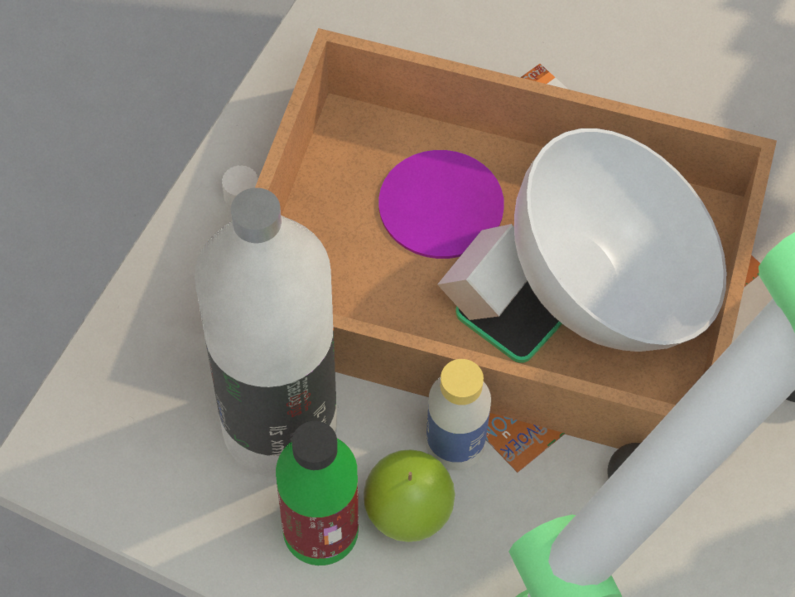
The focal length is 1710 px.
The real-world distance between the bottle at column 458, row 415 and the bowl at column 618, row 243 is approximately 0.24 meters.
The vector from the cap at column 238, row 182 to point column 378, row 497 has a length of 0.31 meters.
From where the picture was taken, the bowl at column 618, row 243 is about 1.36 meters away.
